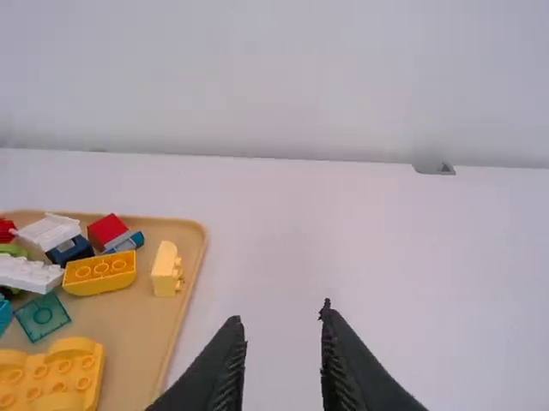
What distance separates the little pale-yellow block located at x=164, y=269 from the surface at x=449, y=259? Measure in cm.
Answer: 31.5
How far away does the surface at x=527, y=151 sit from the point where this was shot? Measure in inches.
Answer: 22.7
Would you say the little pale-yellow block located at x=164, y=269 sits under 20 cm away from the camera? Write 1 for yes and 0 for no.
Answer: 0
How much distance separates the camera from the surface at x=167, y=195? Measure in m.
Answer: 0.466
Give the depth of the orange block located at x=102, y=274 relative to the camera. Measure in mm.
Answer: 324
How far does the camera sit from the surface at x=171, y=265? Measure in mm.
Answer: 322
